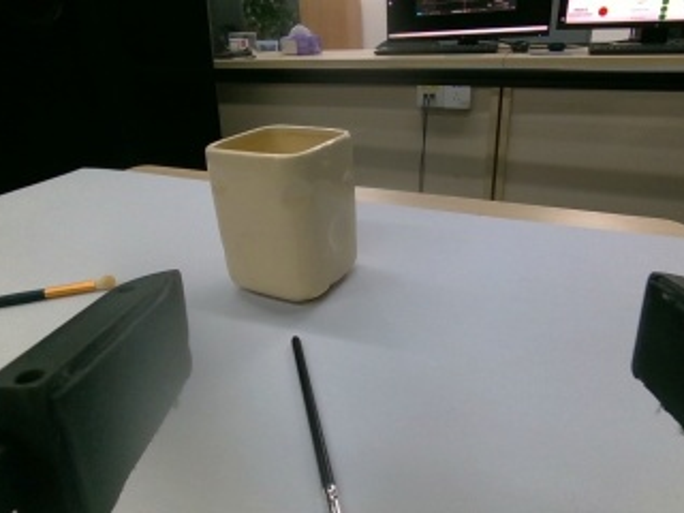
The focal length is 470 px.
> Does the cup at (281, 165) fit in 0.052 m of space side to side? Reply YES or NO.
NO
